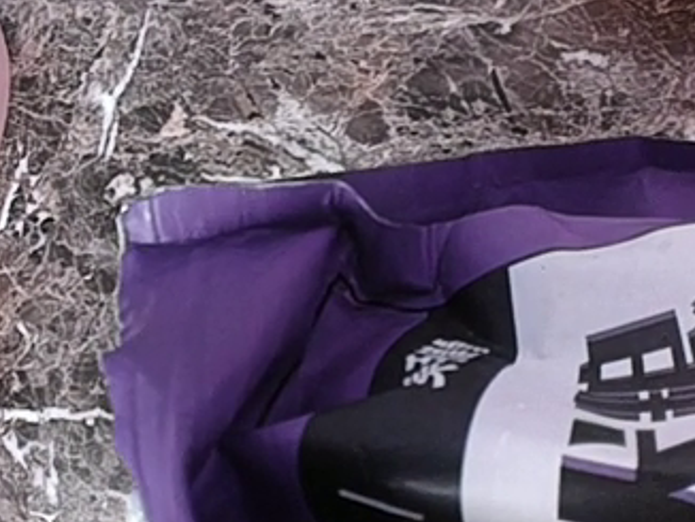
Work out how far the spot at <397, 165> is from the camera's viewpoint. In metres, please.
Approximately 0.249 metres

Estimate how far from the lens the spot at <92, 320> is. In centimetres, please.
Approximately 29.5 centimetres

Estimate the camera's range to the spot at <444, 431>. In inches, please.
Approximately 3.3 inches

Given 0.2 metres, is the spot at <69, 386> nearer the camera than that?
No

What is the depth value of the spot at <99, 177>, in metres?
Approximately 0.304 metres

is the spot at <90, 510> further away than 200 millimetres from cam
Yes

